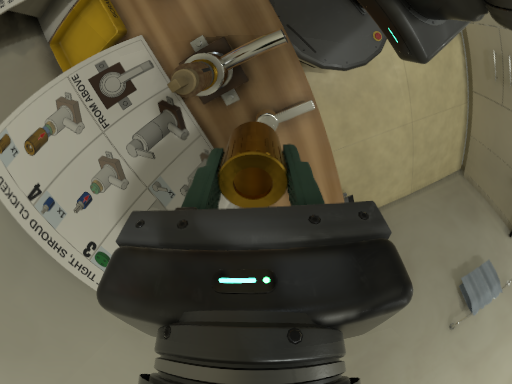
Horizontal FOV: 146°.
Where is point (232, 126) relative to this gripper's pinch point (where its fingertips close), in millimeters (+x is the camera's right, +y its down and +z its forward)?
(-38, -83, 168)

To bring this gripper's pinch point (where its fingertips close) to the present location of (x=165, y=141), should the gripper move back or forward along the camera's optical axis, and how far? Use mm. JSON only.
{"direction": "forward", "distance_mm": 113}

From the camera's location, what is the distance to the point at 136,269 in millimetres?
56

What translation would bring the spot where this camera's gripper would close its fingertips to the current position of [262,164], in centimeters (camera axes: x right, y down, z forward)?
(0.6, 1.2, -4.1)

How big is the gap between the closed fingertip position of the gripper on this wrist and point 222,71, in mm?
123

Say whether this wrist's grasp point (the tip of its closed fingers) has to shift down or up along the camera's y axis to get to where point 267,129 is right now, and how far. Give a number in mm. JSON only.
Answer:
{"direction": "up", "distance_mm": 21}

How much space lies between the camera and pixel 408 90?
35.45 inches

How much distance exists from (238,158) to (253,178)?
0.054 m

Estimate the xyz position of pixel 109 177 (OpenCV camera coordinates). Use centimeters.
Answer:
(-18.9, -1.9, 21.0)

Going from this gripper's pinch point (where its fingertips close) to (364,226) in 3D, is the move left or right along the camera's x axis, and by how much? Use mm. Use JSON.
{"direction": "right", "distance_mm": 42}

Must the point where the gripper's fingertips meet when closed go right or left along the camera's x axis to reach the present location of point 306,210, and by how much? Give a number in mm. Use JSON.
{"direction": "right", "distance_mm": 21}

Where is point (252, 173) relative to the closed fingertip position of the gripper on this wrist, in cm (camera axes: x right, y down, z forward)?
(-0.1, 1.3, 1.5)

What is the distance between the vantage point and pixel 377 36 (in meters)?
0.558

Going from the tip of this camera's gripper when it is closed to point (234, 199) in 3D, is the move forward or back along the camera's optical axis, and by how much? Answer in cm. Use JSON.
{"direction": "back", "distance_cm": 2.4}

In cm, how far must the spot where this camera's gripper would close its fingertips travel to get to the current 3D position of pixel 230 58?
14.7

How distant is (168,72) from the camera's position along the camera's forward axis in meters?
0.265

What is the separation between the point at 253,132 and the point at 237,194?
4.6 cm

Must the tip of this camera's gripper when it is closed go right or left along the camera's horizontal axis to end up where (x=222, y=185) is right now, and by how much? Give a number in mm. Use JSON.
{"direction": "left", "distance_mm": 20}

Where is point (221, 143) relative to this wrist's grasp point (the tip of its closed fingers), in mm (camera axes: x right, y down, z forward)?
(-60, -58, 188)

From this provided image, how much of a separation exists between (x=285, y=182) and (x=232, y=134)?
0.064m
